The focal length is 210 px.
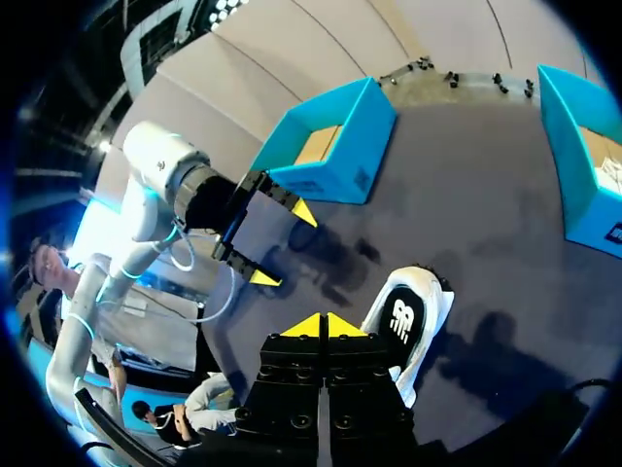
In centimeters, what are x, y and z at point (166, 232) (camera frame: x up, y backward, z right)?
(1.3, -29.7, -29.4)

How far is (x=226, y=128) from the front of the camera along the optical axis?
1369 millimetres

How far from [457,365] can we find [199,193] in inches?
15.34

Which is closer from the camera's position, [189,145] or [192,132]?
[189,145]

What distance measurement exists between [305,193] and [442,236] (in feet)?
1.128

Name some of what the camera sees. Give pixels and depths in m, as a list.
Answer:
- shoe (407, 325): 0.223 m

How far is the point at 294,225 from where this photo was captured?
1.822 ft

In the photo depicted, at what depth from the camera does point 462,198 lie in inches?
11.53

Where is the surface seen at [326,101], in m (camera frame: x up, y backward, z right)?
(0.415, -0.518, 0.003)

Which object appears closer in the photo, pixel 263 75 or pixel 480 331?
pixel 480 331

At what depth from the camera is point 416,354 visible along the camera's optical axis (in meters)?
0.188

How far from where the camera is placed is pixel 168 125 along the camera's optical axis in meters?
1.070

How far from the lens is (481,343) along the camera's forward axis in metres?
0.197

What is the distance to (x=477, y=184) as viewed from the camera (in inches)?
11.00

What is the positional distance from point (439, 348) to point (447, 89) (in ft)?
7.173

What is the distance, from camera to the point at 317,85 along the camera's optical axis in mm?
1795

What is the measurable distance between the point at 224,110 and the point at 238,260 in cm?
165.4
